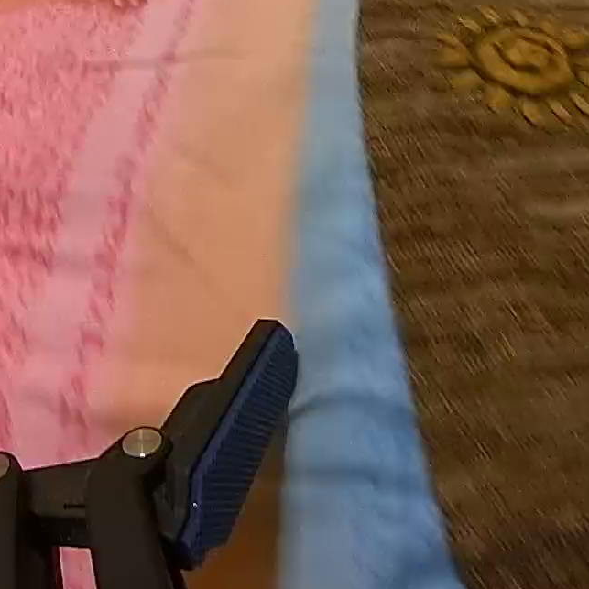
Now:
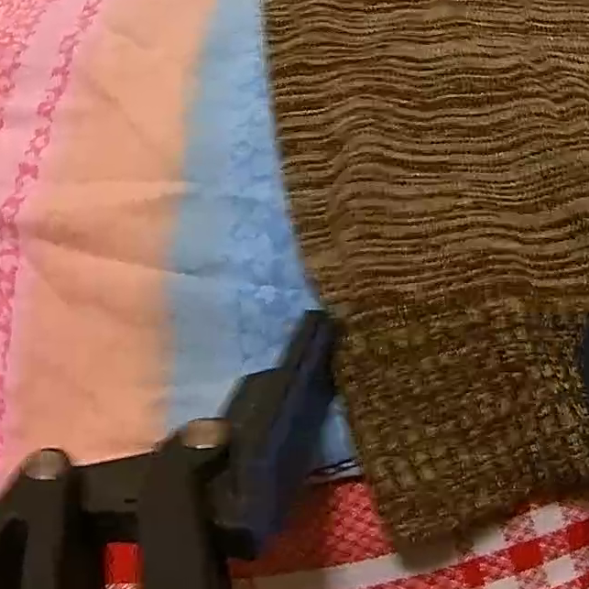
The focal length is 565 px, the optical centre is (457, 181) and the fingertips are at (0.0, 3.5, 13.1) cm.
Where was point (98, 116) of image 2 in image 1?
[171, 276]
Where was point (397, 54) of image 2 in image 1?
[532, 216]
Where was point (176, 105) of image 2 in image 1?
[269, 272]
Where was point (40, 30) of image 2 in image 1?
[89, 143]
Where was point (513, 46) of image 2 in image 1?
out of view
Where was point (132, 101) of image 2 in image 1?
[213, 259]
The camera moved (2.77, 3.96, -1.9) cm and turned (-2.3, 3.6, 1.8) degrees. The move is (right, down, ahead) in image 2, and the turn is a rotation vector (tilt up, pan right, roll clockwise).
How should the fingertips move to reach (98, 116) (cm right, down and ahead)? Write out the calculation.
Same point in image 1: (171, 276)
Lens distortion: too large to triangulate
Estimated depth ≈ 13.9 cm
Right of the camera ≈ -10.4 cm
Down from the camera ≈ -1.9 cm
From the fingertips = (right, down, depth) − fingertips = (-10.4, -1.9, 13.9) − (0.0, 3.5, 13.1) = (-10.4, -5.4, 0.8) cm
If I closed now, would that point be between the fingertips? no
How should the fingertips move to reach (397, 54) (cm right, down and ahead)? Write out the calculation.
Same point in image 1: (532, 216)
Lens distortion: small
Corrected for the turn = (532, 216) rotated by (2.3, -3.6, -1.8) degrees = (497, 191)
Shift in y = 191 − 54 = 137 px
Pixels from centre = 191 − 181 = 10 px
Depth = (focal length × move down − pixels from centre × move ahead) / shift = (565 × 3.96 − 10 × (-1.9)) / 137 = (2237.4 − (-19)) / 137 = 2256.4 / 137 = 16.5 cm
Right of the camera = (x − centre x) × depth / focal length = (397 − 457) × 16.5 / 565 = -1.8 cm
Down from the camera = (y − centre y) × depth / focal length = (54 − 181) × 16.5 / 565 = -3.7 cm
From the fingertips = (right, down, depth) − fingertips = (-1.8, -3.7, 16.5) − (0.0, 3.5, 13.1) = (-1.8, -7.2, 3.4) cm
If I closed now, would that point be between the fingertips? no
